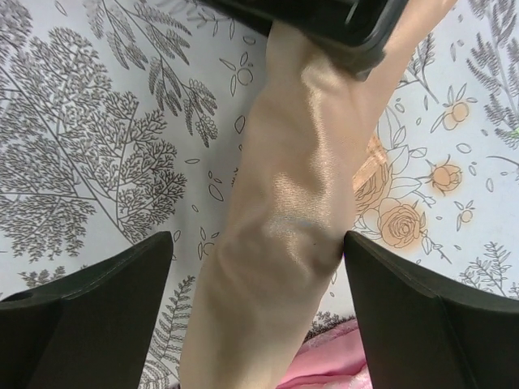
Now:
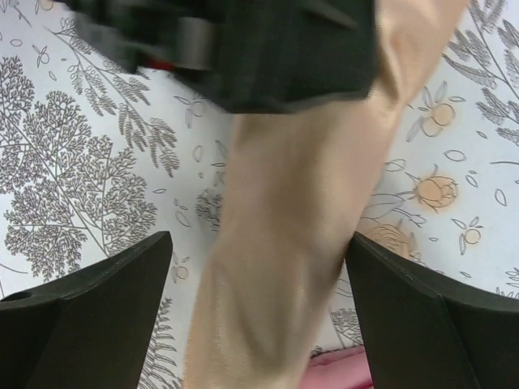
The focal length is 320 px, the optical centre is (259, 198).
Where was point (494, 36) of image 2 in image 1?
[503, 51]
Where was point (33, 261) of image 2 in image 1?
[16, 237]
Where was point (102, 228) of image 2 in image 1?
[117, 200]
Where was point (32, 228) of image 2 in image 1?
[16, 196]
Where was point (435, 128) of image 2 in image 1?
[452, 123]
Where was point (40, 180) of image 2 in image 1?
[34, 138]
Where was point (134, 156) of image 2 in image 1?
[164, 119]
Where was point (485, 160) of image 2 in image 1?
[483, 154]
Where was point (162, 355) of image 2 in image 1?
[178, 335]
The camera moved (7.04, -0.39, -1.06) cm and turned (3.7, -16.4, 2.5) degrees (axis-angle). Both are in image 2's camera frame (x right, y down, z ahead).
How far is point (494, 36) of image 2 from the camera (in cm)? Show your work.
In image 1: (503, 51)
Lens distortion: small
Corrected for the turn = (503, 51) rotated by (-3.7, 16.4, -2.5) degrees = (671, 16)
Disparity in x = 671 - 494 = 177 px
Pixels from centre = 671 - 259 = 412 px
Depth = (focal length · move right - pixels from centre · move ahead) / disparity = (320 · 7.04 - 412 · (-1.06)) / 177 = (2252.8 - (-436.72)) / 177 = 2689.52 / 177 = 15.2 cm
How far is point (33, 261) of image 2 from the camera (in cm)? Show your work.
In image 1: (16, 237)
Lens distortion: small
Corrected for the turn = (16, 237) rotated by (-3.7, 16.4, -2.5) degrees = (138, 258)
Disparity in x = 138 - 33 = 105 px
Pixels from centre = 138 - 259 = -121 px
Depth = (focal length · move right - pixels from centre · move ahead) / disparity = (320 · 7.04 - (-121) · (-1.06)) / 105 = (2252.8 - 128.26) / 105 = 2124.54 / 105 = 20.2 cm
